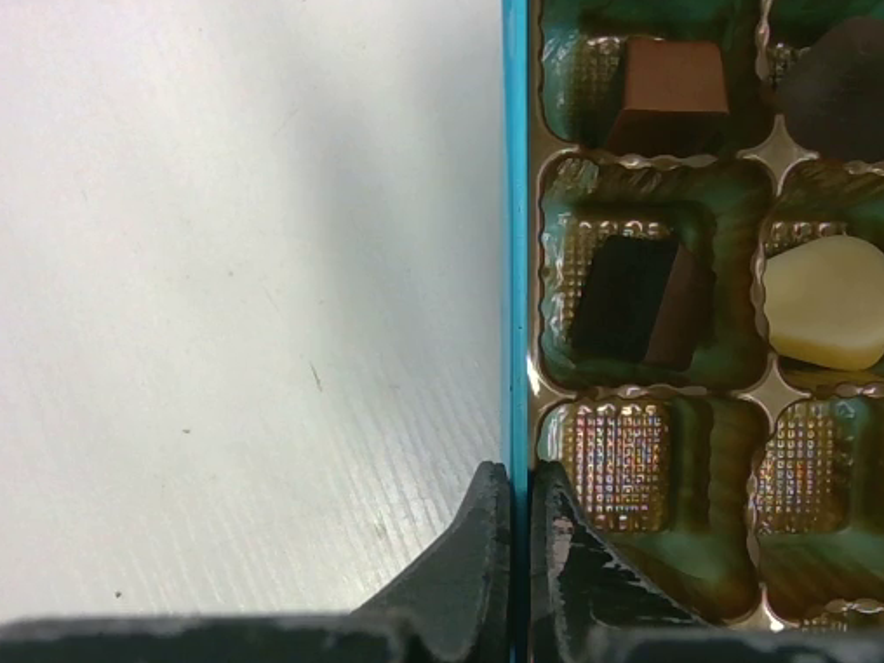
Is the breadth of the chocolate located at column 644, row 310 smaller than 6cm?
A. No
B. Yes
B
how far away is the chocolate located at column 644, row 310 from the camera in this shot
A. 18.4cm
B. 40.2cm
A
